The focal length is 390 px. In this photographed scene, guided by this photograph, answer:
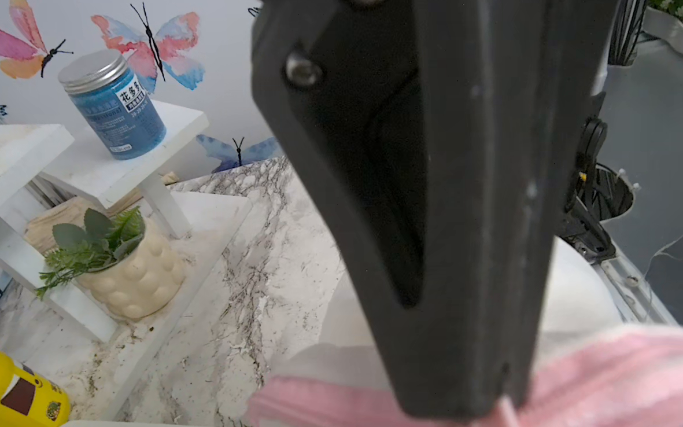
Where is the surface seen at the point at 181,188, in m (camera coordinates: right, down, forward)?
(-0.267, -0.036, 0.675)

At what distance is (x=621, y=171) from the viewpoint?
19.35 inches

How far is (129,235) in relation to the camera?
42.6 cm

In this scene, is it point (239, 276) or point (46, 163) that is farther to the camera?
point (239, 276)

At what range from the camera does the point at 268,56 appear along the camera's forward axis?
0.07m

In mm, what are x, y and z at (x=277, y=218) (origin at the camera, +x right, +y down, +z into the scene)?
(-91, 9, 572)

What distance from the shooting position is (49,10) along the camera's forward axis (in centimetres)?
58.4

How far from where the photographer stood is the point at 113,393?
0.41m

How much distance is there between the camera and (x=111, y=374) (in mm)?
428

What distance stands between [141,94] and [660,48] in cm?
81.0

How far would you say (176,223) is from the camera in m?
0.55

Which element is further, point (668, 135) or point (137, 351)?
point (668, 135)

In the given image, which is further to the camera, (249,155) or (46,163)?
(249,155)

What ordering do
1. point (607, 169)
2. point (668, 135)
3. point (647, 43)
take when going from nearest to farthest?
point (607, 169) → point (668, 135) → point (647, 43)

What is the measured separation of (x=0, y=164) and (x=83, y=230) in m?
0.13

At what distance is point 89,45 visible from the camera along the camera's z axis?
61.5 cm

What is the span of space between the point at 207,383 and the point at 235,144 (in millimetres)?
435

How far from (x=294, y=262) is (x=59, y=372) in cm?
28.8

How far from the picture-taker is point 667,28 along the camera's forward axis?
2.195ft

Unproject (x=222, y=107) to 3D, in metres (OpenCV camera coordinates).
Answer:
(-0.200, -0.166, 0.691)

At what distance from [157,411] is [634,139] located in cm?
67.8

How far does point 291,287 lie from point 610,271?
14.03 inches

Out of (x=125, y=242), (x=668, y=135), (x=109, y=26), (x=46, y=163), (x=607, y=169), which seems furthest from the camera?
(x=109, y=26)
